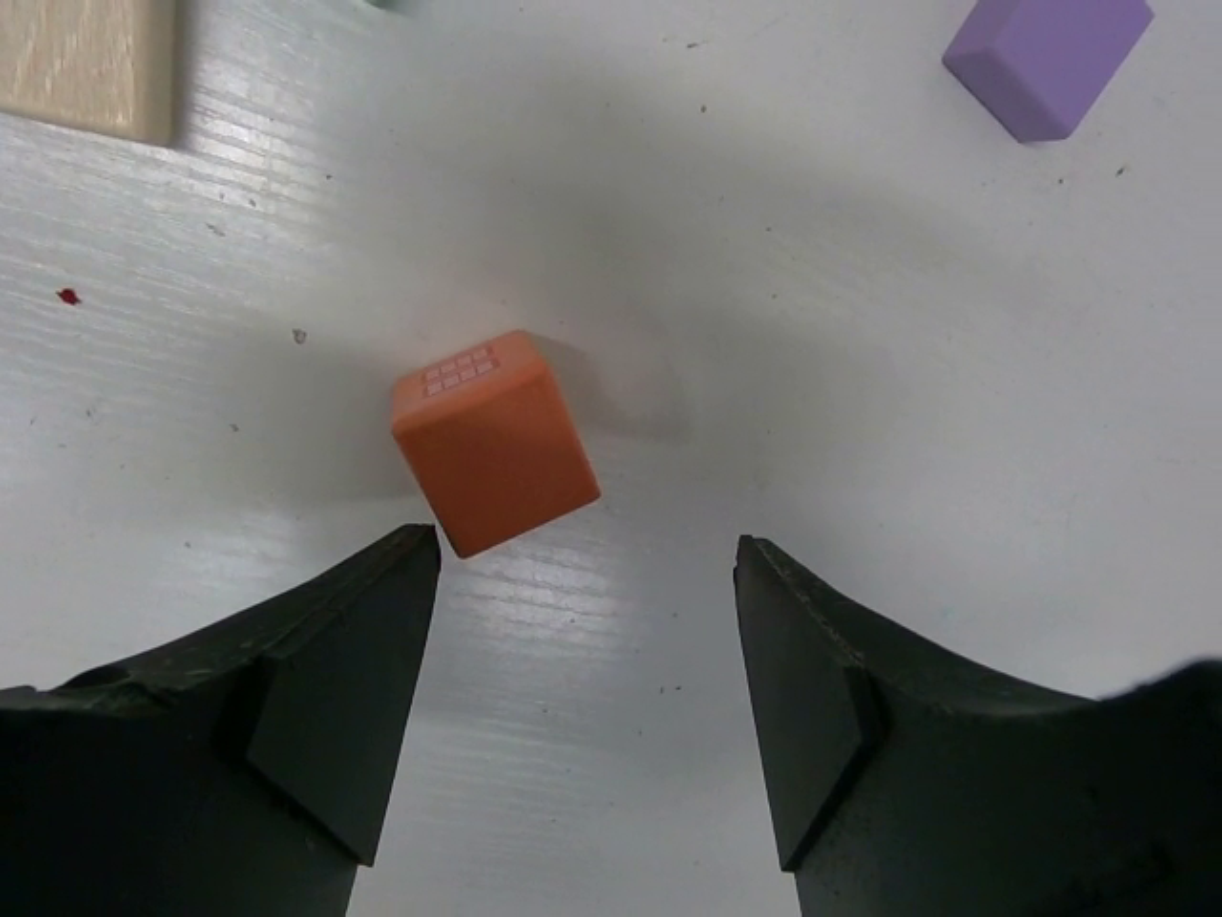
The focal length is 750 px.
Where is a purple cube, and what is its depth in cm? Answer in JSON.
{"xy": [1047, 58], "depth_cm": 15.2}
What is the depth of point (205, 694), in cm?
6.8
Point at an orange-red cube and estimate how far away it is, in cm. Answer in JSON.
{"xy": [493, 440], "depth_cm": 13.3}
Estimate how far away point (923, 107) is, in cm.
16.3
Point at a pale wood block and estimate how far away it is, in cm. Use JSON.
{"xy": [77, 67], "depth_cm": 11.1}
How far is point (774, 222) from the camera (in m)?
0.163
